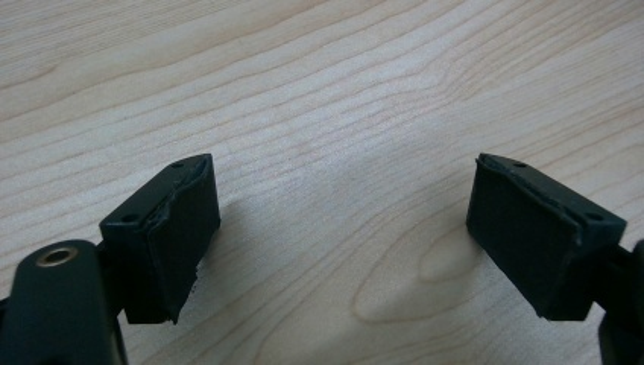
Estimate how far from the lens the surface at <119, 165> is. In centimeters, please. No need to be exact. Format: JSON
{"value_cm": 11}
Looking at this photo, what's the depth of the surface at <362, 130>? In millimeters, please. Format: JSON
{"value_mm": 117}
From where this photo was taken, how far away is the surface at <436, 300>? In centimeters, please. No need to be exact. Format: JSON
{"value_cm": 10}
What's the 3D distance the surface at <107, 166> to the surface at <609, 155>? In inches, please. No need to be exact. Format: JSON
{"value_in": 7}
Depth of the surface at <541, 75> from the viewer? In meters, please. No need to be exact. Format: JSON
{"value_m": 0.13}
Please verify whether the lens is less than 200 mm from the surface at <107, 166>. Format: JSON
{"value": true}
